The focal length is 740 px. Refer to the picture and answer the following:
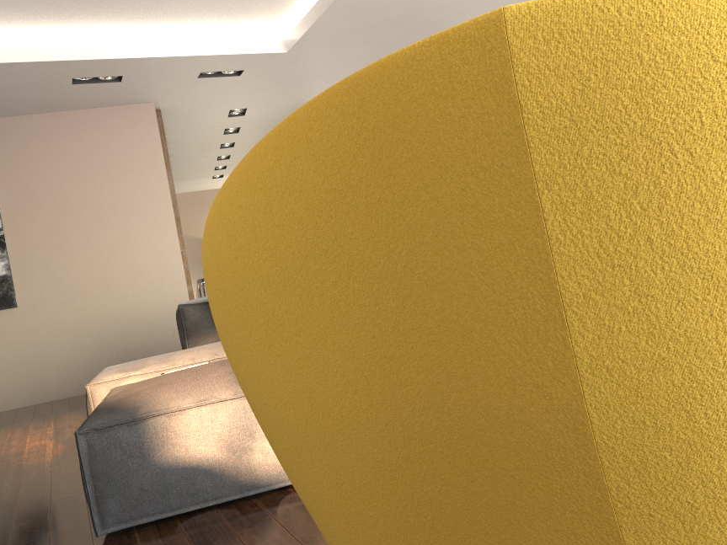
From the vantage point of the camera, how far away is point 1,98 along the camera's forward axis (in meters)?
6.11

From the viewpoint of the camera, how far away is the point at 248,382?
3.93 feet

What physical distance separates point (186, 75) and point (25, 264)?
2195 millimetres

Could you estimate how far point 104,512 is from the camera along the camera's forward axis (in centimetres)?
253

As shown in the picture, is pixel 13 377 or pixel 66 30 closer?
pixel 66 30

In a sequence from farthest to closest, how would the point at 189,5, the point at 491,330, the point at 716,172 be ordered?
the point at 189,5
the point at 491,330
the point at 716,172

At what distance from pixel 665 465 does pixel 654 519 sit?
73 mm

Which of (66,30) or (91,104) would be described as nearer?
(66,30)

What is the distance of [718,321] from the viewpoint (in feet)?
2.33

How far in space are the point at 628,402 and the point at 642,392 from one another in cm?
2

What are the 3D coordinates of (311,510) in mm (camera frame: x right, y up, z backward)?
(-84, -390, -1238)

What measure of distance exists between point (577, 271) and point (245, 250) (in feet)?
1.56

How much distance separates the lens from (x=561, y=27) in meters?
0.70

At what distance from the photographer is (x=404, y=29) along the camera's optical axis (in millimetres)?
5842

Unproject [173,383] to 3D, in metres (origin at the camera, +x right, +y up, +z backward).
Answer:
(-0.71, -0.42, -2.89)

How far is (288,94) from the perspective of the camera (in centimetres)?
750

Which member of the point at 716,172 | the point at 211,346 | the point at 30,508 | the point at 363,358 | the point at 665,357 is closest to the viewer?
the point at 716,172

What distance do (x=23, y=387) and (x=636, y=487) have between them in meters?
6.78

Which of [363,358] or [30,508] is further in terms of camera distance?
[30,508]

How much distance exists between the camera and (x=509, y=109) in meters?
0.73

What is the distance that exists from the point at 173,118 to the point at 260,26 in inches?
88.6

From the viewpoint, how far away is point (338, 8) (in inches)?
201

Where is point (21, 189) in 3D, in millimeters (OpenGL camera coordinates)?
(-2961, 731, -6732)
